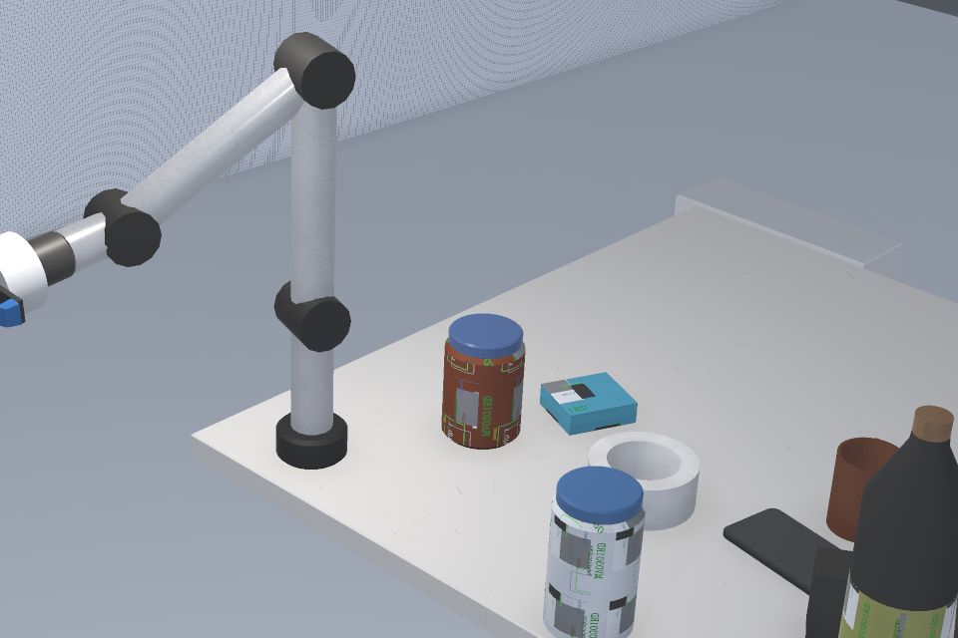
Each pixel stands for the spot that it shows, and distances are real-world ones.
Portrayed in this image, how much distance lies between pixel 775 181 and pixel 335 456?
3241 millimetres

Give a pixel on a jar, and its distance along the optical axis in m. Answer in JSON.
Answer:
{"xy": [594, 554], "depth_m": 1.579}

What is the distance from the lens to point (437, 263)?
14.356ft

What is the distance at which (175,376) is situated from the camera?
3825 millimetres

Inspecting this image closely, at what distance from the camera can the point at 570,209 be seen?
4.701 metres

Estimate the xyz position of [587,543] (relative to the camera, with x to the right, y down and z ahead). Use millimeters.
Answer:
(94, 196, 1575)

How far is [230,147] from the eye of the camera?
1.712 m

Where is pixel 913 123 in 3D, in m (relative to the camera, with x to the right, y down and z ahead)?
(1.296, -0.585, 5.391)

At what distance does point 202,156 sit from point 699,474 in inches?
23.19

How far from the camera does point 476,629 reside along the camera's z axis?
3.092 meters

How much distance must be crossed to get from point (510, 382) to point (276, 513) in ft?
5.133

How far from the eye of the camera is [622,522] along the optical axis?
157.5 centimetres

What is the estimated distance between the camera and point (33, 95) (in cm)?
426.4

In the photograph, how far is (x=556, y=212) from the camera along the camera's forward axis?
4680 mm

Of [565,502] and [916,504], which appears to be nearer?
[916,504]

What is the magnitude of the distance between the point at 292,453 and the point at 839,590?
1.916 feet

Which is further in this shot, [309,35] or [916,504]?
[309,35]

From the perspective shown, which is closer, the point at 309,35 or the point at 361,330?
the point at 309,35
